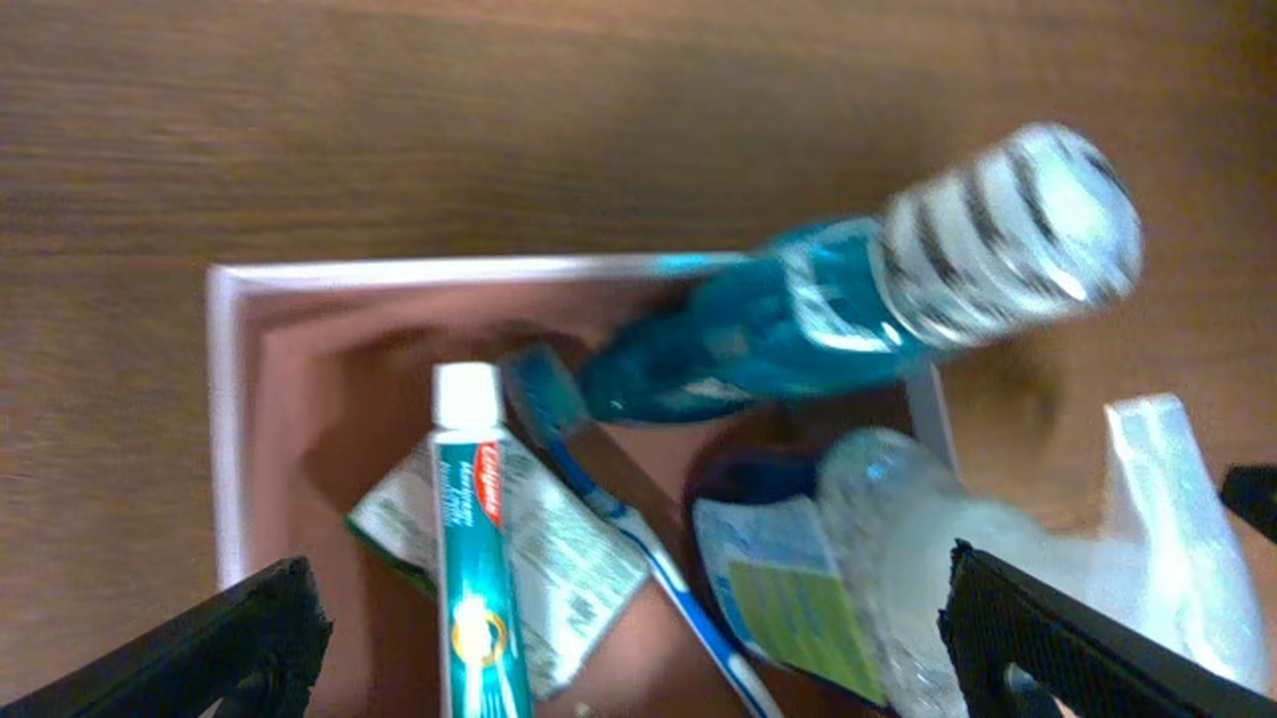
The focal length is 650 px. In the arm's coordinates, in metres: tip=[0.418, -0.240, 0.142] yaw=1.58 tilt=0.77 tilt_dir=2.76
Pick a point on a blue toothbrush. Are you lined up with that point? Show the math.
Blue toothbrush: at (547, 401)
Going straight down, the gripper lands at: (520, 557)
Gap right in the picture ~ 0.015 m
Gap up in the picture ~ 0.053 m
Picture right, in the arm's axes = (cos(yaw), sin(yaw)) = (cos(1.58), sin(1.58)) = (-0.009, 1.000)
Picture up, in the arm's axes = (-sin(yaw), cos(yaw)) = (-1.000, -0.009)
Move = gap right * picture right + gap up * picture up = 0.015 * (-0.009, 1.000) + 0.053 * (-1.000, -0.009) = (-0.053, 0.015) m
New position = tip + move = (0.418, -0.240) + (-0.053, 0.015) = (0.365, -0.225) m
Distance to move = sqrt((-0.053)**2 + 0.015**2) = 0.055 m
Lined up (within 0.02 m)? 0.055 >= 0.02, so no
